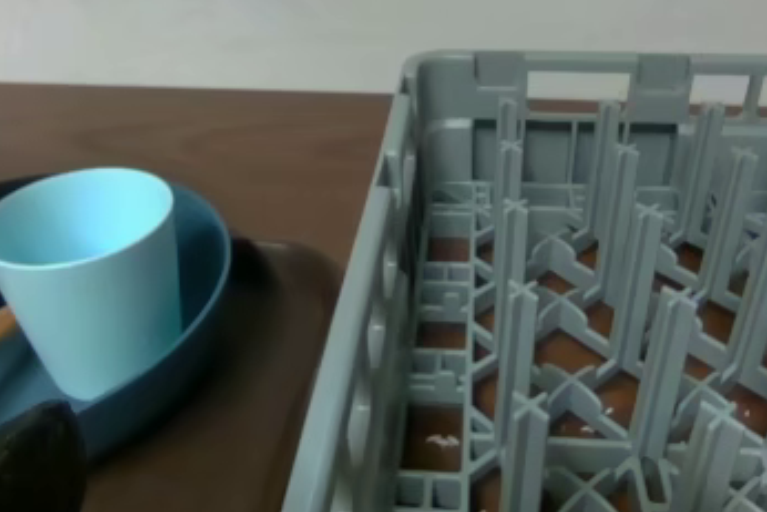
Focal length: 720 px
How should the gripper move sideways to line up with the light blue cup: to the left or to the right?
left
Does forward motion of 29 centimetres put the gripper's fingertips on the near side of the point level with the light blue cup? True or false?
false
